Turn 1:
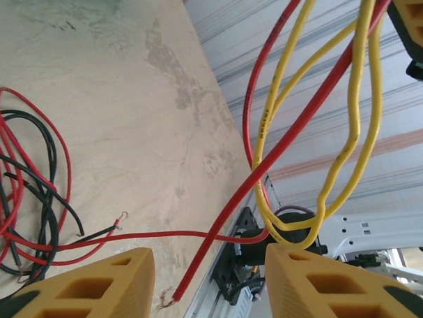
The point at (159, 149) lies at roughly 392 millimetres from the camera.
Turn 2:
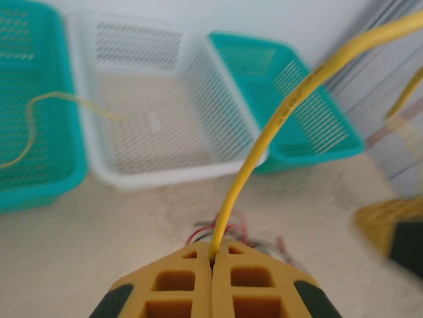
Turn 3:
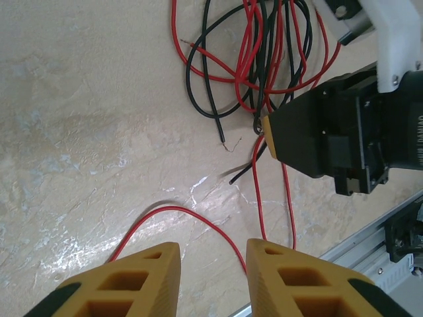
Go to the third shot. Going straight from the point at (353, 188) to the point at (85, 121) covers 178 millimetres.
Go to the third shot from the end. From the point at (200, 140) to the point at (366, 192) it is 483 millimetres.
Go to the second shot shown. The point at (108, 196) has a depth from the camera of 388 millimetres.
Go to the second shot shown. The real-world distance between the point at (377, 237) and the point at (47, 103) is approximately 486 millimetres.
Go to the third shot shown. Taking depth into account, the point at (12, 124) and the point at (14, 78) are 29 millimetres apart.
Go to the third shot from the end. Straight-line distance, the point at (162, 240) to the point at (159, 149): 126 millimetres.
